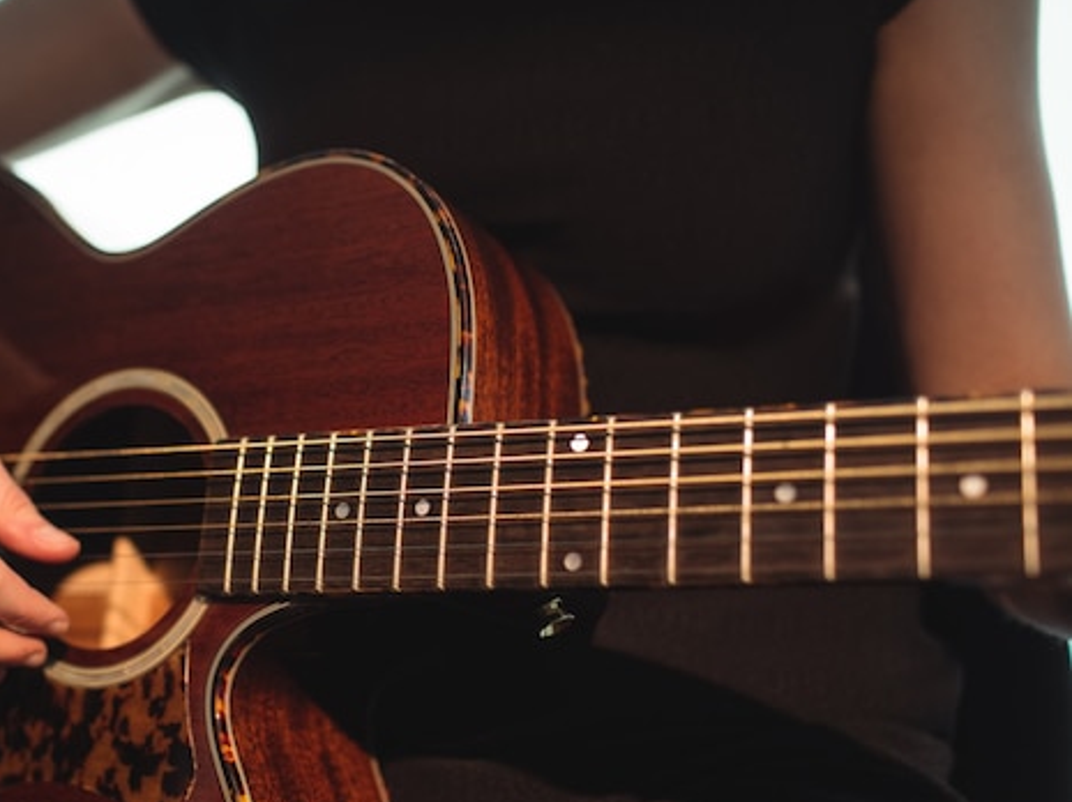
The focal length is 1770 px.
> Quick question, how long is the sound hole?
9.5 cm.
